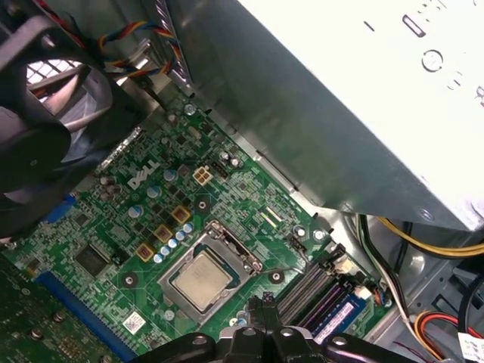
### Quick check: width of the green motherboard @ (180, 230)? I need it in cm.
16.0 cm wide.

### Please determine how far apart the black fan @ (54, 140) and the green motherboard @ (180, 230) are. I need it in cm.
11.3 cm or so.

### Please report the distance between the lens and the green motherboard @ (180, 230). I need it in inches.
8.5 in, roughly.

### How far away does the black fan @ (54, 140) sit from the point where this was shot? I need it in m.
Depth: 0.120 m.

